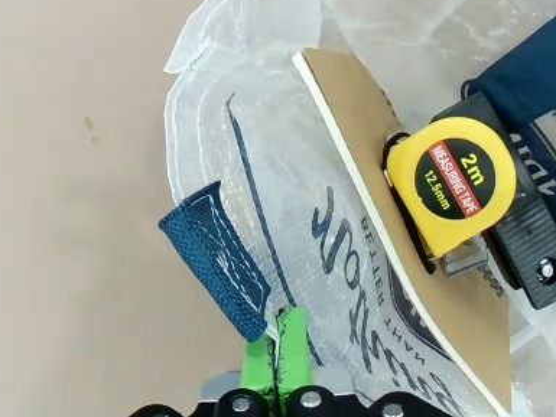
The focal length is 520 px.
How wide do my fingers need to spread to hold the yellow tape measure? Round it.
About 5 centimetres.
How far into the scene is the brown card, counting from the camera? Round it.
About 23 centimetres.
